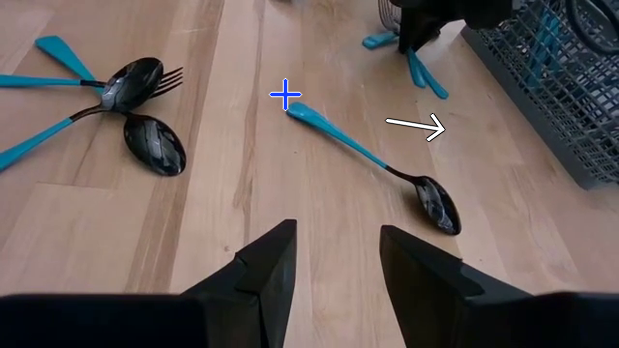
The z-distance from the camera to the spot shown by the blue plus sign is 32cm.
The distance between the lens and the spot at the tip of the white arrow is 36cm.
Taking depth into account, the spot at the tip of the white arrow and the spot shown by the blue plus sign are 19cm apart.
